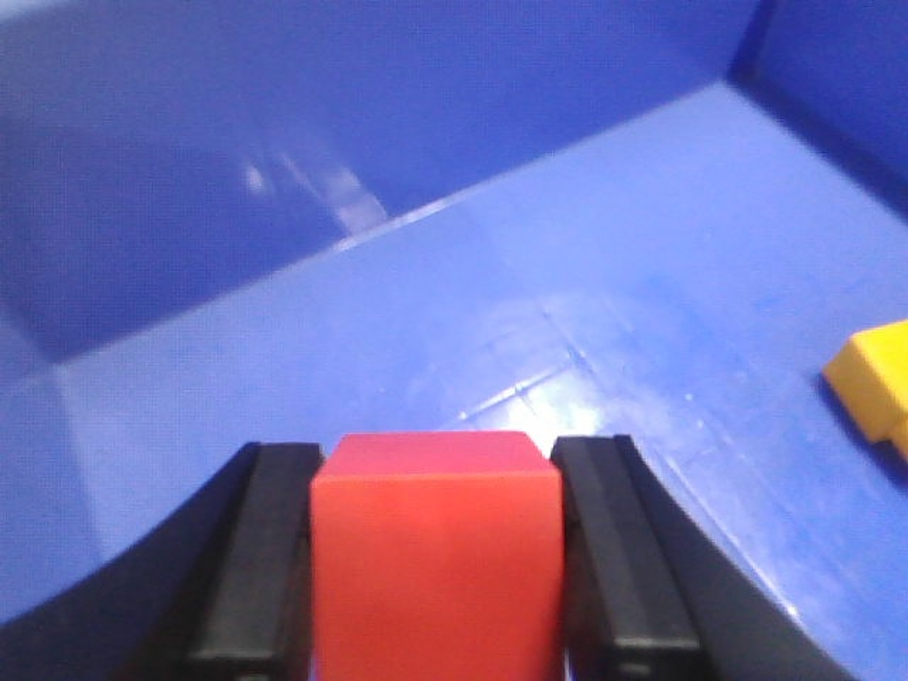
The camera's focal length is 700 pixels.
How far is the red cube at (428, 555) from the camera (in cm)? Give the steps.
Real size ≈ 3.3 cm
Edges: (312, 555), (563, 555)
Apparent size = 563 - 312 = 251 px
Depth = focal length × real size / apparent size = 700 × 3.3 / 251 = 9.2 cm
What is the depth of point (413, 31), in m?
0.288
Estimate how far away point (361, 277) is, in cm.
34.6
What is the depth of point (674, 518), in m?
0.088
